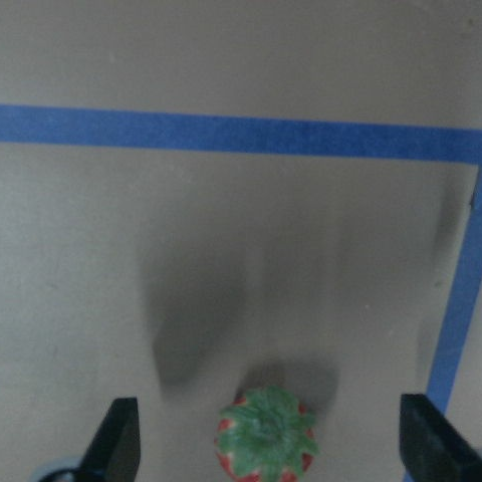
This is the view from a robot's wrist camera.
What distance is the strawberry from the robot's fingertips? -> 1.9 cm
